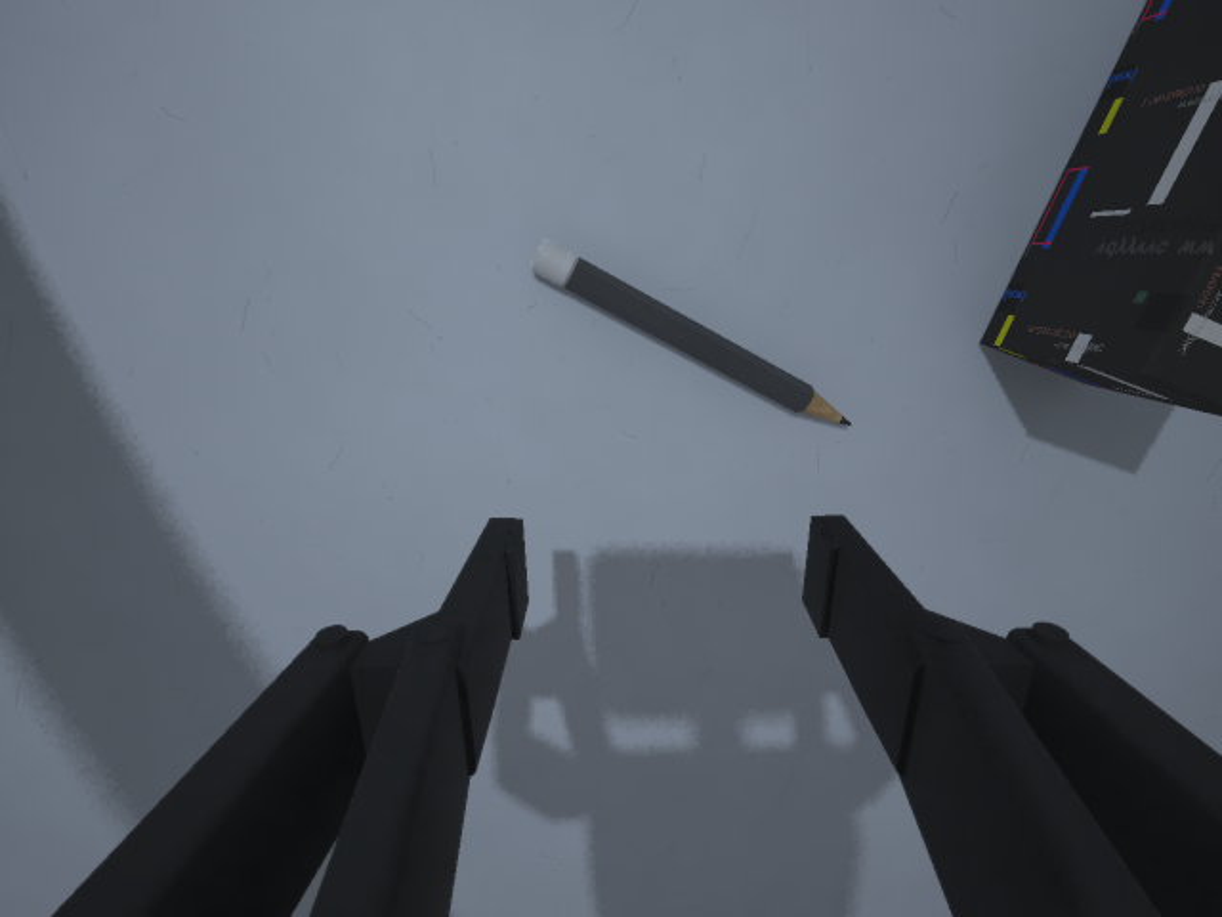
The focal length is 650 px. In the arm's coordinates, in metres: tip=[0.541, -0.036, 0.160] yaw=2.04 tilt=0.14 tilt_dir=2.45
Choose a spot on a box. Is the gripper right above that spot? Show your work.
Box: pixel (1135, 228)
Going straight down, the gripper lands at: (619, 455)
Error right in the image ≈ 0.134 m
Error up in the image ≈ 0.069 m
Image right, in the arm's axes = (cos(yaw), sin(yaw)) = (cos(2.04), sin(2.04)) = (-0.452, 0.892)
Image up, in the arm's axes = (-sin(yaw), cos(yaw)) = (-0.892, -0.452)
Move = error right · image right + error up · image up = 0.134 · (-0.452, 0.892) + 0.069 · (-0.892, -0.452) = (-0.122, 0.088) m
Target = tip + move = (0.541, -0.036) + (-0.122, 0.088) = (0.419, 0.052) m
Length of the move = √((-0.122)² + 0.088²) = 0.150 m
Lined up (within 0.02 m)? 0.150 ≥ 0.02, so no
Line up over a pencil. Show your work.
Pencil: pixel (678, 331)
Going straight down, the gripper lands at: (619, 455)
Error right in the image ≈ 0.017 m
Error up in the image ≈ 0.042 m
Image right, in the arm's axes = (cos(yaw), sin(yaw)) = (cos(2.04), sin(2.04)) = (-0.452, 0.892)
Image up, in the arm's axes = (-sin(yaw), cos(yaw)) = (-0.892, -0.452)
Move = error right · image right + error up · image up = 0.017 · (-0.452, 0.892) + 0.042 · (-0.892, -0.452) = (-0.045, -0.004) m
Target = tip + move = (0.541, -0.036) + (-0.045, -0.004) = (0.496, -0.040) m
Length of the move = √((-0.045)² + (-0.004)²) = 0.045 m
Lined up to begin with (within 0.02 m)? 0.045 ≥ 0.02, so no
